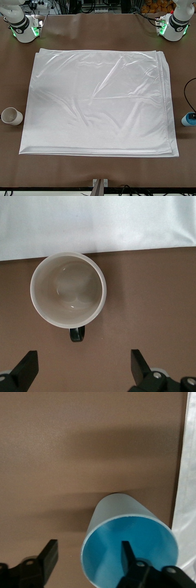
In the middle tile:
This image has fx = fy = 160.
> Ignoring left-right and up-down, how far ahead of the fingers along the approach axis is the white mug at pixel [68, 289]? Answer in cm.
12.3 cm.
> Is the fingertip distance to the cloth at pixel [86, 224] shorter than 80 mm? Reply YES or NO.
NO.
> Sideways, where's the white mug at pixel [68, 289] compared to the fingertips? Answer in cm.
Left: 3.5 cm.
